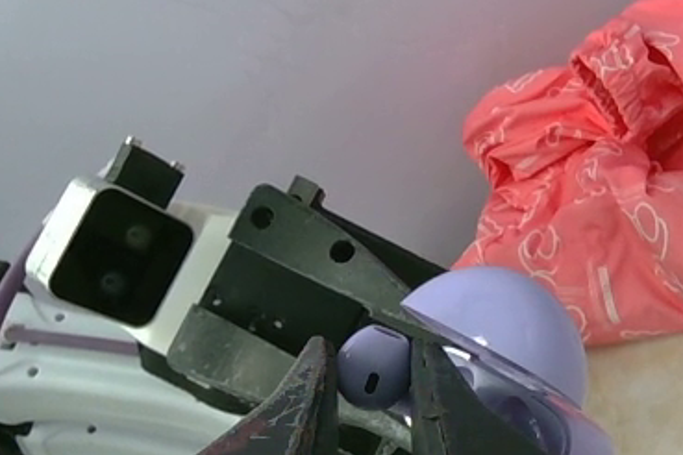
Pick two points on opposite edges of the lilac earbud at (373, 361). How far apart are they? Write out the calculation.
Real size ≈ 1.6 cm
Opposite edges: (373, 326), (373, 409)
Size in the image = 409 - 326 = 83 px
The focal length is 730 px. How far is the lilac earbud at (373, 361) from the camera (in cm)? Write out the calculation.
Distance from the camera = focal length * real size / size in the image = 730 * 1.6 / 83 = 14.1 cm
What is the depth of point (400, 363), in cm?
13.9
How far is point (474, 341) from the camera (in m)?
0.14
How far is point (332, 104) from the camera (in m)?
0.68
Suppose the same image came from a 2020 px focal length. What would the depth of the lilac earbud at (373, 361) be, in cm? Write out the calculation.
Distance from the camera = focal length * real size / size in the image = 2020 * 1.6 / 83 = 38.9 cm
